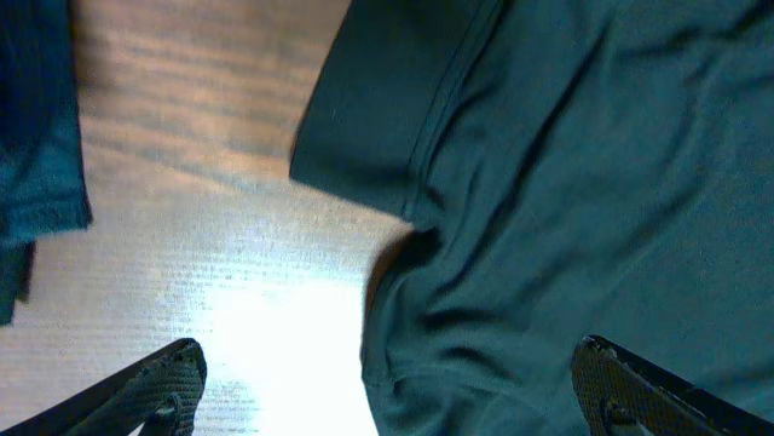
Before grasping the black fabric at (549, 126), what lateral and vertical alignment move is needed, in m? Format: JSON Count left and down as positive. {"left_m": -0.092, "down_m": -0.020}
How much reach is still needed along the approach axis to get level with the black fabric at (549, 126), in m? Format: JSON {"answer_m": 0.156}
